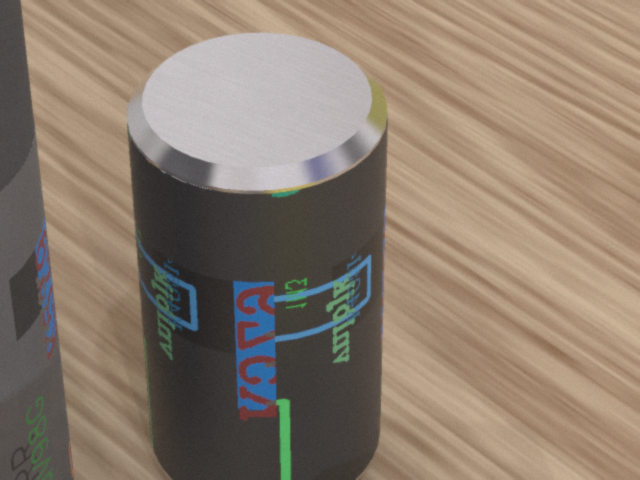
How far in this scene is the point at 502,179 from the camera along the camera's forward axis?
0.694 meters

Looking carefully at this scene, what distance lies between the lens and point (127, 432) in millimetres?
602

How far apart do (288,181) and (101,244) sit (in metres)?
0.180

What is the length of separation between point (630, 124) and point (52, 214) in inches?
7.94

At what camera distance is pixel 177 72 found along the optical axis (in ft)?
1.739

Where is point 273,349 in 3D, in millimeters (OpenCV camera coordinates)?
(-12, 28, 532)

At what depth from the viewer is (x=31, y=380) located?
486 millimetres

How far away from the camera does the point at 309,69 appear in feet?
1.742

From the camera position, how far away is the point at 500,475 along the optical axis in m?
0.588

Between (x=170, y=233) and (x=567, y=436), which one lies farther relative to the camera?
(x=567, y=436)

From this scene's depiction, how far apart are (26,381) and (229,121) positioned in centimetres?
8.3

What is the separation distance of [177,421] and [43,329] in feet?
0.279

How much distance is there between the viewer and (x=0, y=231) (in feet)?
1.484

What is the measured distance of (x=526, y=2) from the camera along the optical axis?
2.547 ft

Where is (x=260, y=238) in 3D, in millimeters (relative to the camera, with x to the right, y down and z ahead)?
(-15, 0, 508)

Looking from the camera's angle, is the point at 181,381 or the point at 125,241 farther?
the point at 125,241

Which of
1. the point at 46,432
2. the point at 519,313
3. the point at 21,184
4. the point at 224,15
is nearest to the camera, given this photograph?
the point at 21,184

